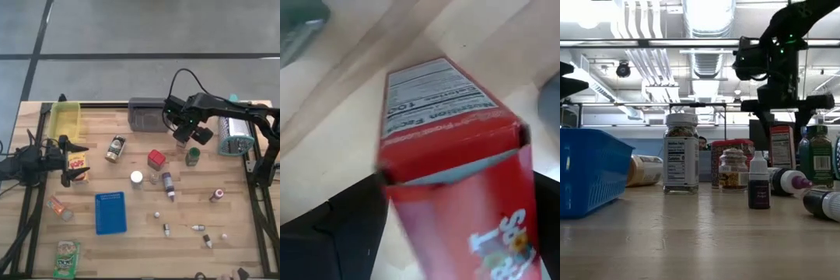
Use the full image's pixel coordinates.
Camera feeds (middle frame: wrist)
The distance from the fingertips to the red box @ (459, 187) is 4.9 cm.
